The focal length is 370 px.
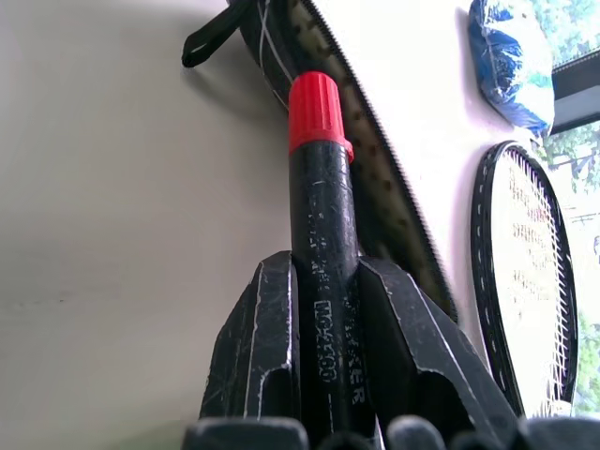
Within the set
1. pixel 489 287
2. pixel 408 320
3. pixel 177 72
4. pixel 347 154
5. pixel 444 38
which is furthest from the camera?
pixel 444 38

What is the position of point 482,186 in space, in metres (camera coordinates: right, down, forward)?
(0.185, -0.038, 0.363)

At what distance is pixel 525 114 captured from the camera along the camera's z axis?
17.50 inches

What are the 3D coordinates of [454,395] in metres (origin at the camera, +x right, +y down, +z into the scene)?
(0.024, 0.025, 0.055)

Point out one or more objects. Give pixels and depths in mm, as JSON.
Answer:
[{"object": "red marker", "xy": [319, 187], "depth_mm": 97}]

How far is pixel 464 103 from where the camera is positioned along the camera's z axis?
40.8 centimetres

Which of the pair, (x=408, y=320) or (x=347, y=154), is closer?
(x=408, y=320)

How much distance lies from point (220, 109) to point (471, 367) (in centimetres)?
18.9

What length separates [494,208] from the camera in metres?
0.355

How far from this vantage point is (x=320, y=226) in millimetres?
90

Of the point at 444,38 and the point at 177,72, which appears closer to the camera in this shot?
the point at 177,72

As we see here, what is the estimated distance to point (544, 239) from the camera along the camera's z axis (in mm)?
425

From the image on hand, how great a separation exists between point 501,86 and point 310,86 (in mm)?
399

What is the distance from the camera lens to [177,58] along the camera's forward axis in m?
0.200

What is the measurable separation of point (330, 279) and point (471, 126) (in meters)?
0.393

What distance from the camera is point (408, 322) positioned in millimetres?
64

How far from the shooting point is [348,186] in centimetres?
10.2

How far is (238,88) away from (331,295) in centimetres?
17.5
